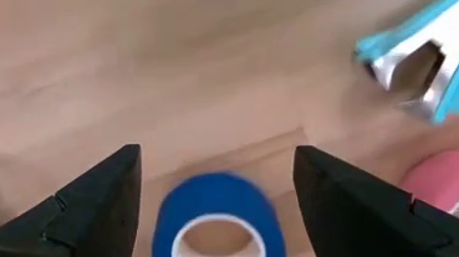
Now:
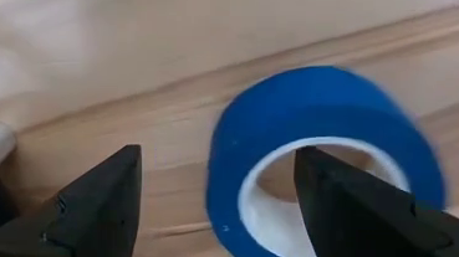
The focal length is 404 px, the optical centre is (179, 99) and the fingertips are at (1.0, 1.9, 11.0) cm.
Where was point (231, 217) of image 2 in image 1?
out of view
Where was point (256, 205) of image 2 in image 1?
out of view
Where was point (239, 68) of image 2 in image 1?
[169, 176]
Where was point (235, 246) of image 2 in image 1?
out of view
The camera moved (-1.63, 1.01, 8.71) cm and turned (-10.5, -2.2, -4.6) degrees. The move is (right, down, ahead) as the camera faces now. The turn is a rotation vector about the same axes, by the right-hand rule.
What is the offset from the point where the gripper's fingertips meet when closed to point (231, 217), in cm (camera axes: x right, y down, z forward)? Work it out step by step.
Match in image 1: out of view, so can't triangulate
Estimated depth ≈ 11.4 cm
Right of the camera = (x - centre x) · depth / focal length = (231 - 179) · 11.4 / 404 = 1.5 cm
Down from the camera = (y - centre y) · depth / focal length = (217 - 99) · 11.4 / 404 = 3.3 cm
Offset = (right, down, depth) - fingertips = (1.5, 3.3, 11.4) - (1.0, 1.9, 11.0) = (0.5, 1.4, 0.4) cm
Is that point where the fingertips would close? maybe
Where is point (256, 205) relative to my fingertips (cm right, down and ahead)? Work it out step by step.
Match in image 1: out of view, so can't triangulate
Estimated depth ≈ 12.3 cm
Right of the camera = (x - centre x) · depth / focal length = (256 - 179) · 12.3 / 404 = 2.3 cm
Down from the camera = (y - centre y) · depth / focal length = (205 - 99) · 12.3 / 404 = 3.2 cm
Offset = (right, down, depth) - fingertips = (2.3, 3.2, 12.3) - (1.0, 1.9, 11.0) = (1.3, 1.3, 1.3) cm
Is that point where the fingertips would close? maybe
